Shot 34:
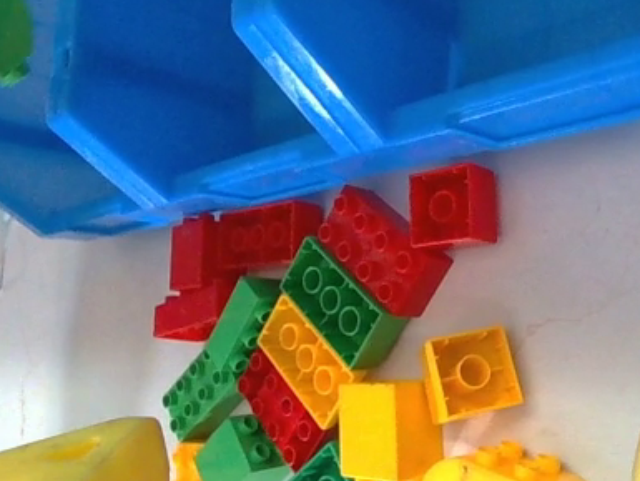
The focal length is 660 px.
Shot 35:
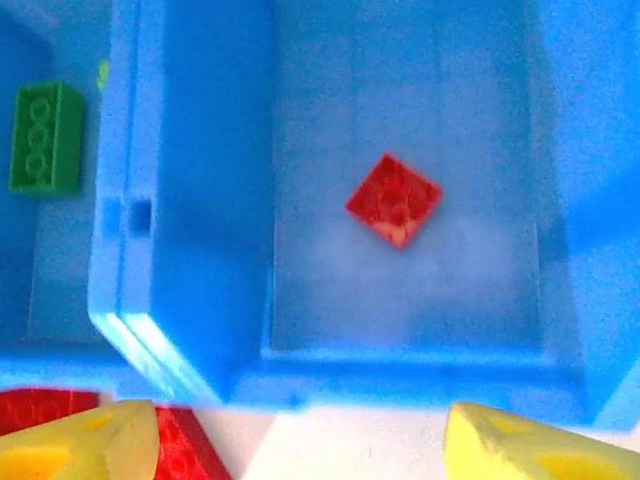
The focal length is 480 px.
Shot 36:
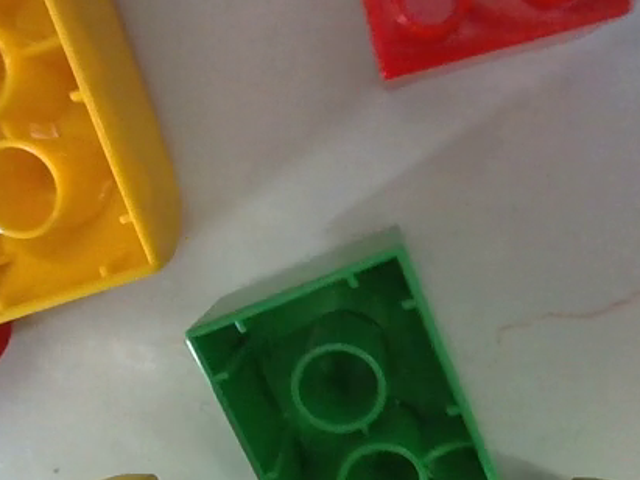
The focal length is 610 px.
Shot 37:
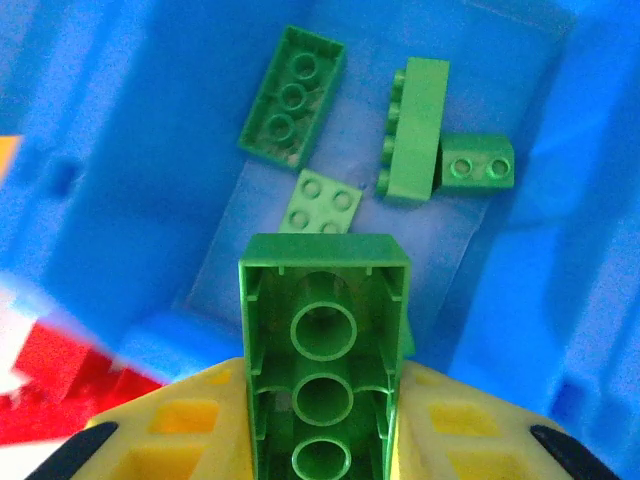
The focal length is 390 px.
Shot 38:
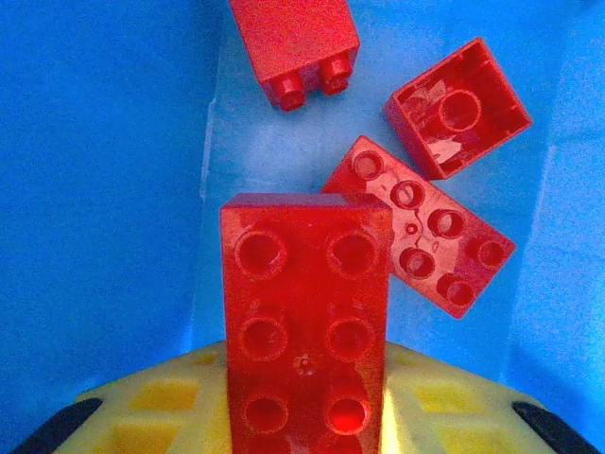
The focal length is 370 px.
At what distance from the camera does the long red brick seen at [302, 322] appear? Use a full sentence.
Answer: From the lens, the long red brick seen at [302, 322] is about 7.1 cm away.
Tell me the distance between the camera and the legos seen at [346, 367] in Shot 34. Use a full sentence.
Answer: Relative to the camera, the legos seen at [346, 367] in Shot 34 sits at a depth of 29.6 cm.
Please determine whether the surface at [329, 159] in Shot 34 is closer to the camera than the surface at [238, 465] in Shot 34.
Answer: yes
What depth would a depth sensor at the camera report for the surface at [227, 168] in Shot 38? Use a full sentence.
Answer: The distance from the camera to the surface at [227, 168] in Shot 38 is 13.9 cm.
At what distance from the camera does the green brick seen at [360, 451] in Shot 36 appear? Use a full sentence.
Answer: Relative to the camera, the green brick seen at [360, 451] in Shot 36 sits at a depth of 8.5 cm.
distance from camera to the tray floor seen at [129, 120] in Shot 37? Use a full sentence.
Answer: By my estimate, the tray floor seen at [129, 120] in Shot 37 is 11.4 cm from the camera.
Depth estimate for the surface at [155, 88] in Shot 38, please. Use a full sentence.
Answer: Seen from the camera, the surface at [155, 88] in Shot 38 lies at a depth of 9.6 cm.
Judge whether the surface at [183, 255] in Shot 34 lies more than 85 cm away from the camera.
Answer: no
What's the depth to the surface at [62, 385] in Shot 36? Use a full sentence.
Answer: The surface at [62, 385] in Shot 36 has a depth from the camera of 11.1 cm.
